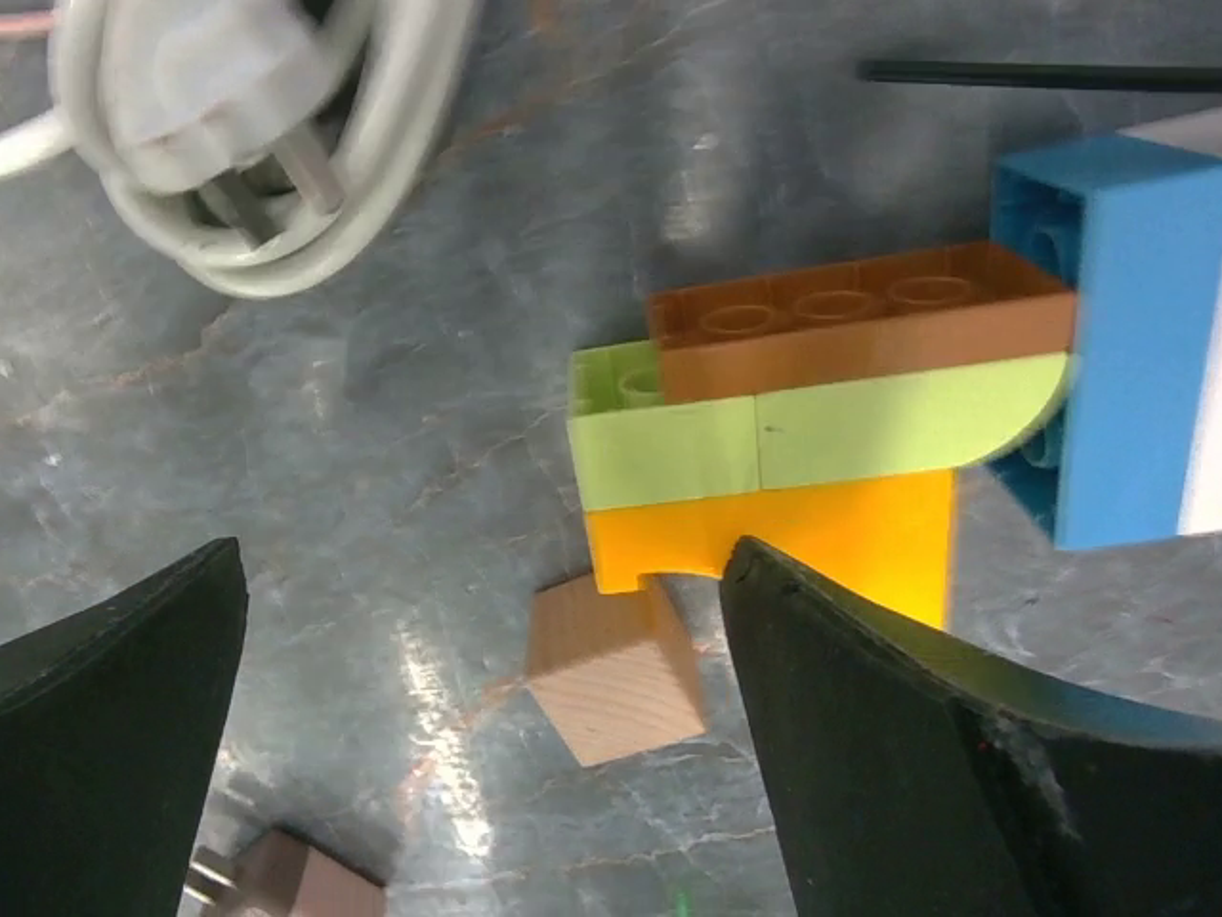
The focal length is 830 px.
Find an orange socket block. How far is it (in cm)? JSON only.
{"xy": [944, 306], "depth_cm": 13.3}
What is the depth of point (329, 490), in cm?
19.1
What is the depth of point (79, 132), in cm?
13.2
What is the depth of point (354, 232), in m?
0.152
